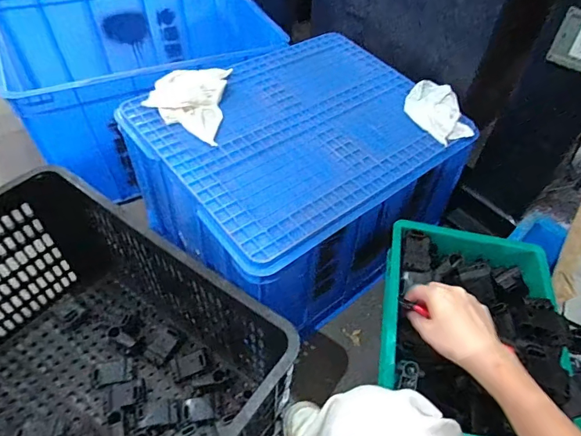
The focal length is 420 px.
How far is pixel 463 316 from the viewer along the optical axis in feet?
1.349

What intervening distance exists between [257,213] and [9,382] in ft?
1.909

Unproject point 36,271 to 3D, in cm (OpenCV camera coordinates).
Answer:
(-47.2, 10.0, 86.2)

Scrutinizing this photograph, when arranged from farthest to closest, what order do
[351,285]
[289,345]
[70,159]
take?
1. [70,159]
2. [351,285]
3. [289,345]

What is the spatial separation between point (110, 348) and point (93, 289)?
14.9 cm

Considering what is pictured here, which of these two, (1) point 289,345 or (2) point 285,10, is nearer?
(1) point 289,345

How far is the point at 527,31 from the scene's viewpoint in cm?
67.6

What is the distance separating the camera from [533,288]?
64.3 cm

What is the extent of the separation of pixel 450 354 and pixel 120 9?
1233 millimetres

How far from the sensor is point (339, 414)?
39.0 cm

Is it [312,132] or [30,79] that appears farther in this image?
[30,79]

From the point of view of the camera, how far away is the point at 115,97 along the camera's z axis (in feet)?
3.009

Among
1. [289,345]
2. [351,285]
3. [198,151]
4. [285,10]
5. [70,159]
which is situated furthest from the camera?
[285,10]

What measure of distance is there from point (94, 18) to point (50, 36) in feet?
0.385

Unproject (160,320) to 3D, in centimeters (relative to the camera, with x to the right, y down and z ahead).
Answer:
(-26.4, 21.4, 92.1)

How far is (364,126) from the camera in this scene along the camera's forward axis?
31.42 inches

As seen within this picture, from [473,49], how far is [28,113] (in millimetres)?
866

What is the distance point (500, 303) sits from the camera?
58.0cm

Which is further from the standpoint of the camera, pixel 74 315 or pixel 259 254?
pixel 74 315

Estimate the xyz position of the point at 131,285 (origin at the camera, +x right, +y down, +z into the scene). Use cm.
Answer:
(-33.8, 14.6, 96.9)

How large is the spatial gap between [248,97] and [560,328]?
669mm

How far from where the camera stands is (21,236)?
795 mm

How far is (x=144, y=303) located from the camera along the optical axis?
3.080ft
